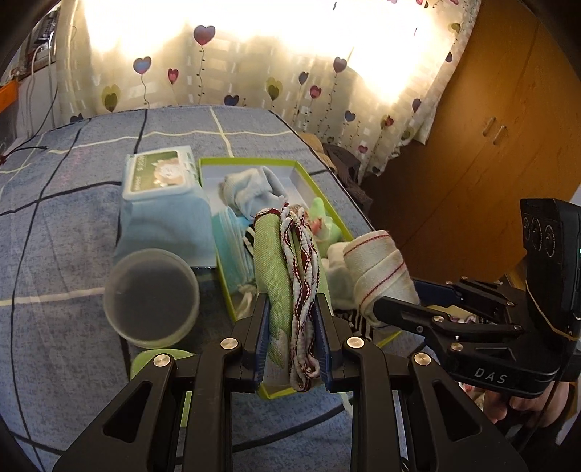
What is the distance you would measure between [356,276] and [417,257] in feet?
3.053

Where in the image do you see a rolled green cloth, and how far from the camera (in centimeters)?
(271,261), 12.4 centimeters

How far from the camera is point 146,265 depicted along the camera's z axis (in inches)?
5.24

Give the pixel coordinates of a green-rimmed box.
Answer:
[320, 189]

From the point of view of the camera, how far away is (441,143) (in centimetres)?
70.1

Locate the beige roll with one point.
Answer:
(378, 261)

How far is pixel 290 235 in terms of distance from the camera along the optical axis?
133 mm

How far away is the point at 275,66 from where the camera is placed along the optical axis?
505mm

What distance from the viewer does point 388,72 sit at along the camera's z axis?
591 mm

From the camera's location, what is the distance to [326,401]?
159mm

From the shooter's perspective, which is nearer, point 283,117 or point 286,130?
point 286,130

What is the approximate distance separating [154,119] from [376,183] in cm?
95.9

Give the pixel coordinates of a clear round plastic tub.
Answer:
[153, 294]

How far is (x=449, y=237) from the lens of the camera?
765mm

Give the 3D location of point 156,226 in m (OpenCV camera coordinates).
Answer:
(-0.105, -0.014, 0.156)

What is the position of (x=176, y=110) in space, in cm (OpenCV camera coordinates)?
(-26.8, -31.9, 41.4)

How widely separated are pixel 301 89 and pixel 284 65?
0.098 meters

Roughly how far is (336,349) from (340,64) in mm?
858

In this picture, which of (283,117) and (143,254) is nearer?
(143,254)

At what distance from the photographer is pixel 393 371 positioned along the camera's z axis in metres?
0.064

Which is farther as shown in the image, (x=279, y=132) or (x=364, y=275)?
(x=279, y=132)
